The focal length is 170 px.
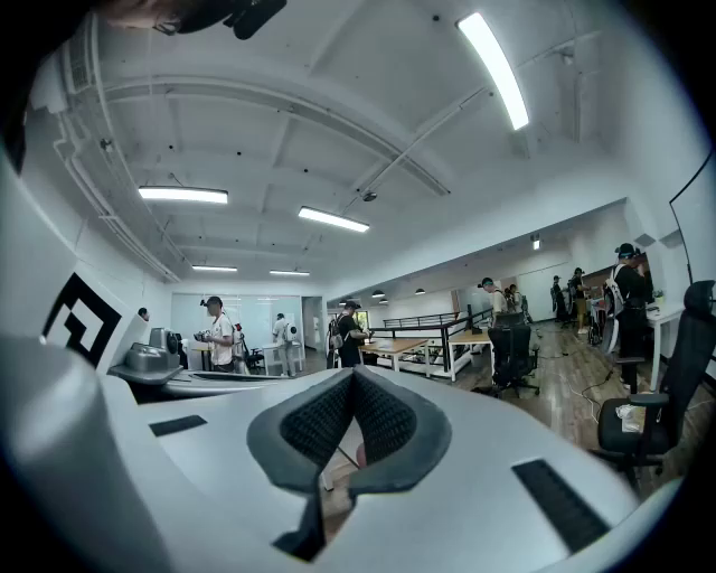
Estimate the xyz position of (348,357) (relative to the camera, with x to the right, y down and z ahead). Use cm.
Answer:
(-11.0, 115.4, 250.4)

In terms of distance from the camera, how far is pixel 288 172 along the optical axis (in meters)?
2.301

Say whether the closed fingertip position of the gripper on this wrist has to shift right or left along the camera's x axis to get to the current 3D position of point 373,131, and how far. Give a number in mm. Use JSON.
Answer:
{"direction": "right", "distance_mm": 221}

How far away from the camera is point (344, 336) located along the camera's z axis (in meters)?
2.563

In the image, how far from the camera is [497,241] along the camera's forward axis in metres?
2.091

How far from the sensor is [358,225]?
2.651 metres

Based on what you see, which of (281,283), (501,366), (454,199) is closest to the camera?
(501,366)

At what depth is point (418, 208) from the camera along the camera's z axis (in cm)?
329.3

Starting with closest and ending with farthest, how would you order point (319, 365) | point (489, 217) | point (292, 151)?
1. point (292, 151)
2. point (489, 217)
3. point (319, 365)

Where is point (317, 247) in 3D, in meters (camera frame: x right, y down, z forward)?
(-1.215, -1.144, 5.192)

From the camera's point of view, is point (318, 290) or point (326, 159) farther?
point (318, 290)

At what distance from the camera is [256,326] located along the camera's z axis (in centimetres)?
472.3

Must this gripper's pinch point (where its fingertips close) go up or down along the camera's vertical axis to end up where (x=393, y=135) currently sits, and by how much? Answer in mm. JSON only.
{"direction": "up", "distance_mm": 1921}

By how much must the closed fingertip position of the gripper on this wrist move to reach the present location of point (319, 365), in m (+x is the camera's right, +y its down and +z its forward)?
(-1.043, 2.321, 4.451)

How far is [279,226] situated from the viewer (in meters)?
3.810

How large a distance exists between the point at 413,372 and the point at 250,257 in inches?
223.62

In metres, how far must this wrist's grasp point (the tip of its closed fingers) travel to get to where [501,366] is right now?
2.489

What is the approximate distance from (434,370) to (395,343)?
95.4 centimetres

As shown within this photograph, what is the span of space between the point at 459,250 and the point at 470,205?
819mm

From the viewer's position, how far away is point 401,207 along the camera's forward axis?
11.378 ft

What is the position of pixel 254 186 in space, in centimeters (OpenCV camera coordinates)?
(-175.7, -170.1, 243.0)

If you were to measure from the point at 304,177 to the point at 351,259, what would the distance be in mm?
3062

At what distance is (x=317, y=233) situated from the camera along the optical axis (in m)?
4.352

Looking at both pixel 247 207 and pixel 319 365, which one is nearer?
pixel 247 207

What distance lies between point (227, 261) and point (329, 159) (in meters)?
4.568

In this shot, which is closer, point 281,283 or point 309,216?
point 309,216

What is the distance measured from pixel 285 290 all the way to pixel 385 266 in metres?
3.483
